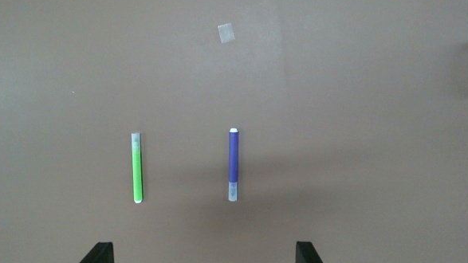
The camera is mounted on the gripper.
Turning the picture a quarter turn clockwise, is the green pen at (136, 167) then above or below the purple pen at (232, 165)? above
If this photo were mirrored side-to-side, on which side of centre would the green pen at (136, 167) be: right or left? right
